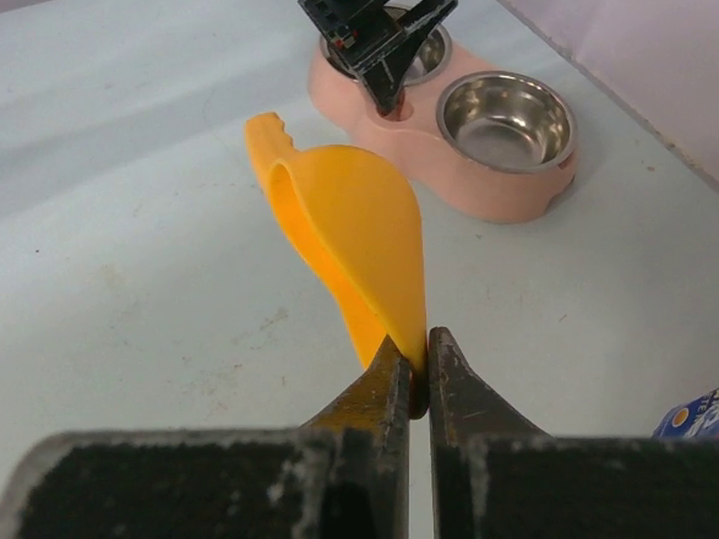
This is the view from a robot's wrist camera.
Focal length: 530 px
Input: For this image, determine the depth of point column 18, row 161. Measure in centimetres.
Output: Maybe 52.6 centimetres.
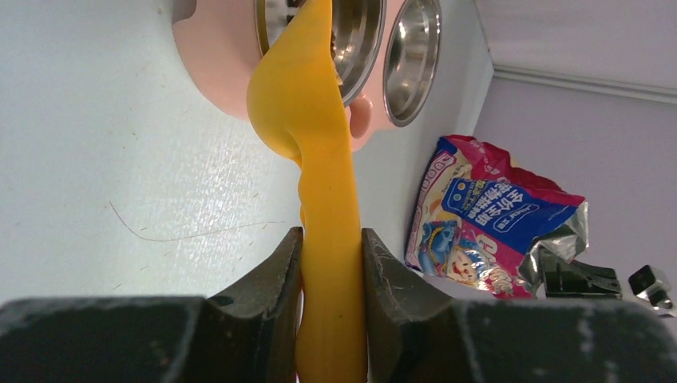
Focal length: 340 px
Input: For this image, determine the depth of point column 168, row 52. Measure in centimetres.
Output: Maybe 19.3 centimetres.
